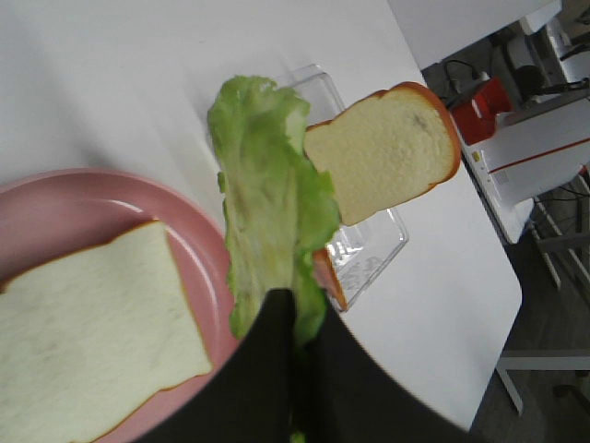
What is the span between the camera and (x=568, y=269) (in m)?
2.89

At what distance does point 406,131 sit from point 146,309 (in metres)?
0.25

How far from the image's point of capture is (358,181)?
0.43m

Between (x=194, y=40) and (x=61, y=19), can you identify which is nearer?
(x=61, y=19)

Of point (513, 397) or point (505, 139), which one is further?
point (513, 397)

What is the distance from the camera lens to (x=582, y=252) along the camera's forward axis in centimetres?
299.6

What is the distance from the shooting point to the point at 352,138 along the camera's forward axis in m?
0.42

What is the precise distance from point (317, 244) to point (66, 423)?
213mm

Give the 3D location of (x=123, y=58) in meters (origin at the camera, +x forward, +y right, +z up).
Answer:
(0.351, -0.130, 0.109)

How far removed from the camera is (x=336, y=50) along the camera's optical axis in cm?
54.4

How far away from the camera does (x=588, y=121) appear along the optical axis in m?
1.48

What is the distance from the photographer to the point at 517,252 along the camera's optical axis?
8.166 feet

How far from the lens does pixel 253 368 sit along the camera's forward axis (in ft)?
0.26

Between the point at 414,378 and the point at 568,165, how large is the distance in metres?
1.42

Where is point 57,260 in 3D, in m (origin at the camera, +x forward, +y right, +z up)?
(0.259, -0.133, -0.034)

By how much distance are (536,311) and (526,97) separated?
3.770ft

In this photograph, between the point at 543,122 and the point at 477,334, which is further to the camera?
the point at 543,122
